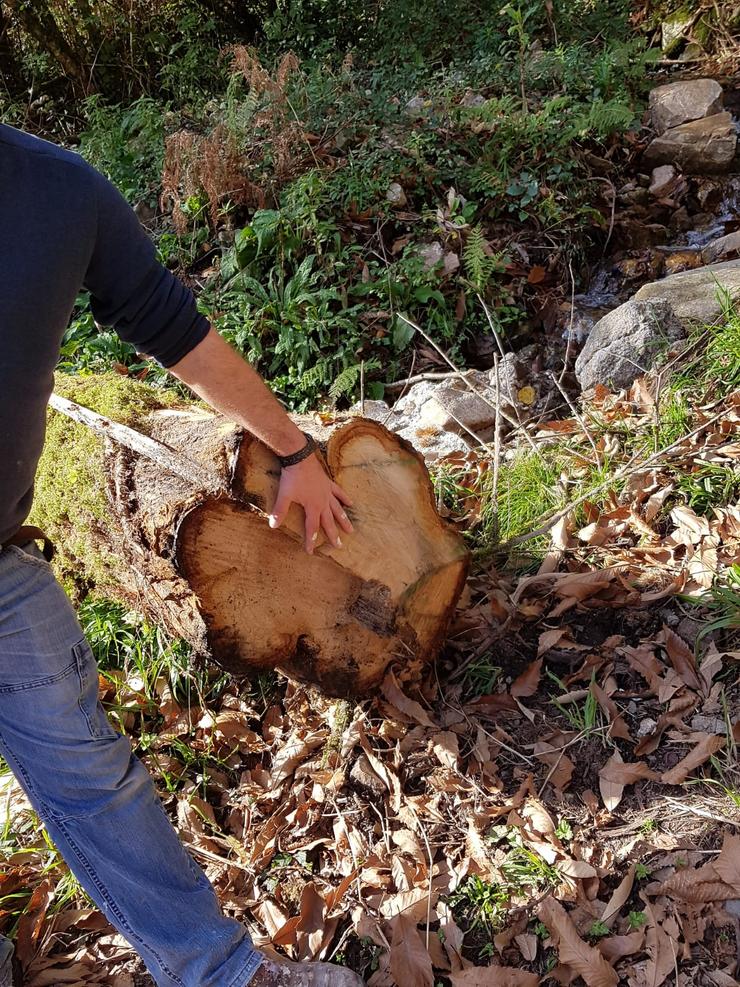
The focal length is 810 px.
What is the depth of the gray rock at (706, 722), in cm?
237.1
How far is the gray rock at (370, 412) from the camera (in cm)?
450.0
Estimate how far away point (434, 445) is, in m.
3.992
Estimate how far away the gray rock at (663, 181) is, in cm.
612.1
